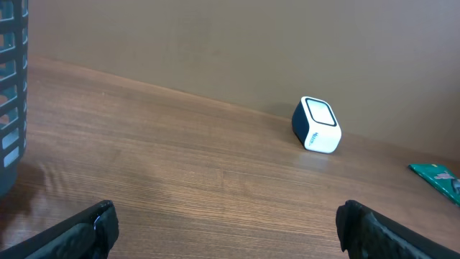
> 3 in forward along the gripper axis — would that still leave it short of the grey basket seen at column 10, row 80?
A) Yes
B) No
A) Yes
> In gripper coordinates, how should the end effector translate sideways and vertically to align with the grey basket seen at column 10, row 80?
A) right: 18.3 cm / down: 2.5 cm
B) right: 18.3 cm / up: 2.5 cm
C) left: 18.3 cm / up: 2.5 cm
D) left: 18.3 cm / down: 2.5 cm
C) left: 18.3 cm / up: 2.5 cm
